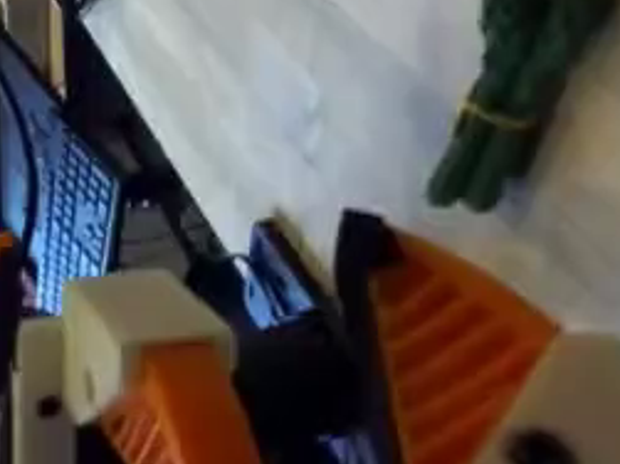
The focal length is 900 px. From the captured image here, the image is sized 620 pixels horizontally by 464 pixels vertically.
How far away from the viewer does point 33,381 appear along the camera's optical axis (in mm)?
263

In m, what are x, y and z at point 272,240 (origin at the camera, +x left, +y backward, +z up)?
(0.023, -0.551, -0.005)

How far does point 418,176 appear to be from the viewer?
1.362 feet

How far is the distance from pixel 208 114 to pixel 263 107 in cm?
9.1

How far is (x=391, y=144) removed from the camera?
17.00 inches

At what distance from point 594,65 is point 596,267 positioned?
0.225 feet

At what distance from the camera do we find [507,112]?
1.085ft

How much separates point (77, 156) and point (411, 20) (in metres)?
0.624

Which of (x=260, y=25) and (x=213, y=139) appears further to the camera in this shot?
(x=213, y=139)

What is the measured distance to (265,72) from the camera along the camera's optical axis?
21.34 inches

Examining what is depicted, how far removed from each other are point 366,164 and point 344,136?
0.94 inches

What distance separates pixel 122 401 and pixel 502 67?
17.8cm

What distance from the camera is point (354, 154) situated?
46.0cm

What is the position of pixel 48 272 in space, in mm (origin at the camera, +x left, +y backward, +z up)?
(327, -1097, -51)

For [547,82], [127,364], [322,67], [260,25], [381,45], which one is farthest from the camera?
[260,25]

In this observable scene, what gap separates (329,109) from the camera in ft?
1.565

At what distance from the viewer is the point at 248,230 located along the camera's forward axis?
1.980ft

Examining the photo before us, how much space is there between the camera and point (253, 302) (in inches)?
23.37

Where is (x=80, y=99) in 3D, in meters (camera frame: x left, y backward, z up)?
(0.270, -1.039, 0.157)

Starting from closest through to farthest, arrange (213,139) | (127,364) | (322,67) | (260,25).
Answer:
(127,364) → (322,67) → (260,25) → (213,139)

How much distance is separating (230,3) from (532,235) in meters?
0.295

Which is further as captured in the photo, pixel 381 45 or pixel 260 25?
pixel 260 25
